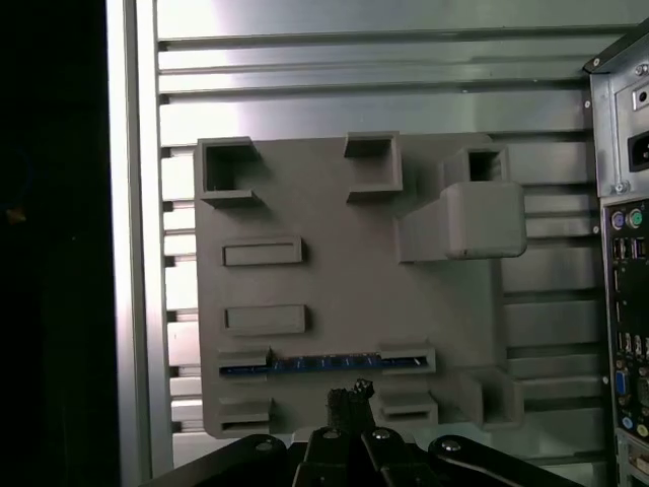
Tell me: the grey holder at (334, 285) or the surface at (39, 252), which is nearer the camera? the grey holder at (334, 285)
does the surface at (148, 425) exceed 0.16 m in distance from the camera yes
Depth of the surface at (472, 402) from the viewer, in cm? around 25.3 cm
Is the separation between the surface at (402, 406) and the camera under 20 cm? no
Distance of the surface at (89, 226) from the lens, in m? around 1.074 m
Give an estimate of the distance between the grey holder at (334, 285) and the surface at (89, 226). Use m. around 1.018 m
